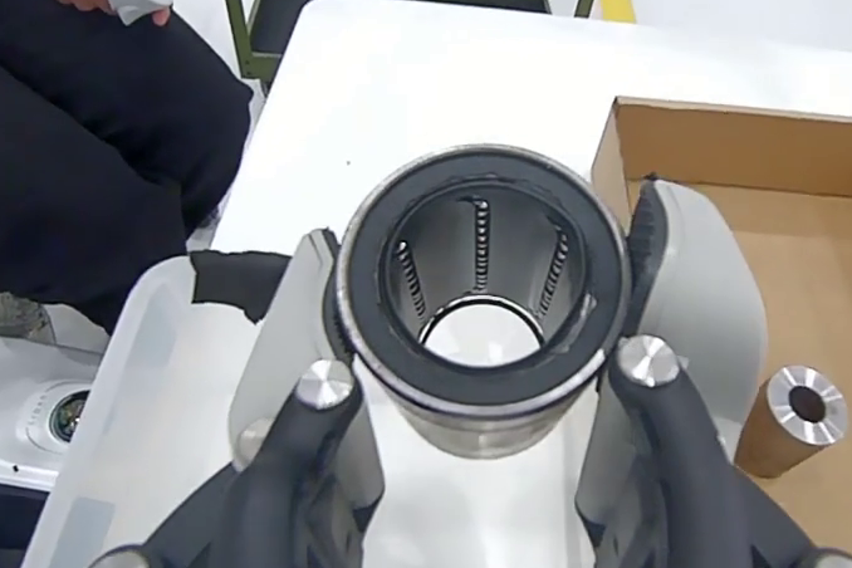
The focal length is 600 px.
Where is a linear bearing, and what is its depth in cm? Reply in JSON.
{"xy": [476, 407], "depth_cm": 9.7}
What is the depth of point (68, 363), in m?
0.528
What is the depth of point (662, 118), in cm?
36.8
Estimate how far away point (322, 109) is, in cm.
42.8
